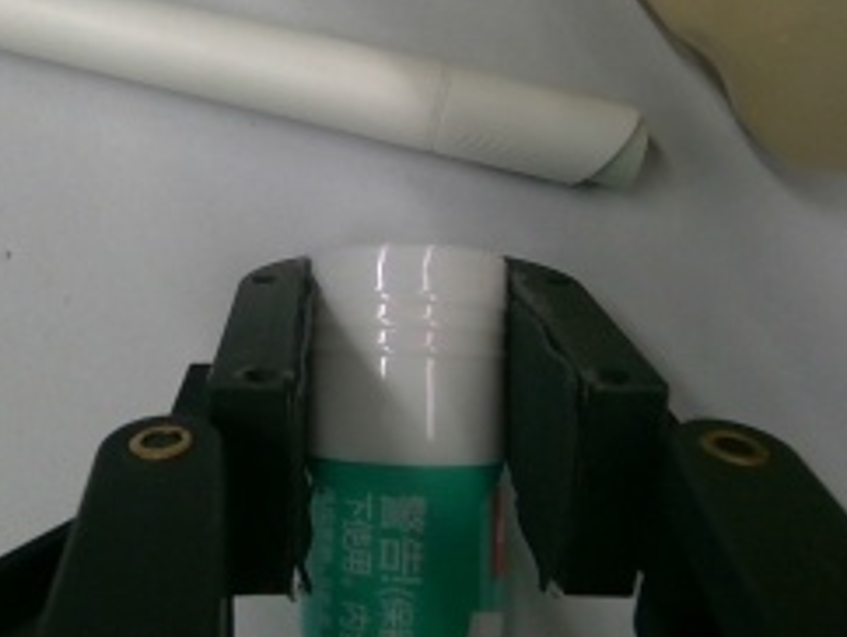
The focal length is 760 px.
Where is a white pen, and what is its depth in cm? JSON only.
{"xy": [393, 96], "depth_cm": 10.3}
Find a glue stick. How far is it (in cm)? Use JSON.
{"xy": [404, 558], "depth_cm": 6.9}
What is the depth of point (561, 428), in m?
0.07
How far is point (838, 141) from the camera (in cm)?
9.2
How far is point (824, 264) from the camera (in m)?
0.11
